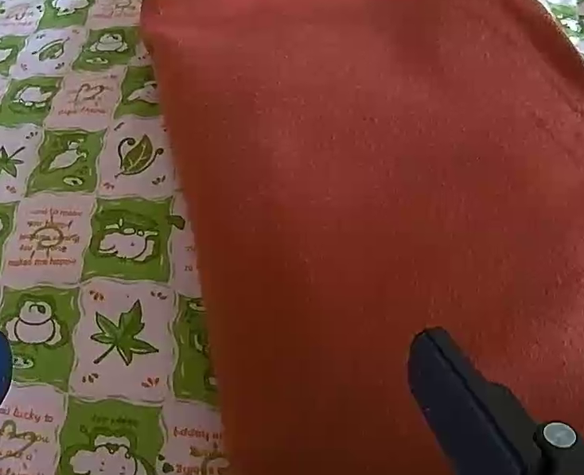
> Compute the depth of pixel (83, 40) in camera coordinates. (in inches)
11.2in
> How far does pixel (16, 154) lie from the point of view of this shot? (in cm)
23.3cm
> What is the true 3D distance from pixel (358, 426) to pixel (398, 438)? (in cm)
1.3cm
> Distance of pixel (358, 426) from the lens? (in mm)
143mm
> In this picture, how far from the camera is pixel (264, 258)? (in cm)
17.1cm
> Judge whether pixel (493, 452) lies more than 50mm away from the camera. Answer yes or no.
yes
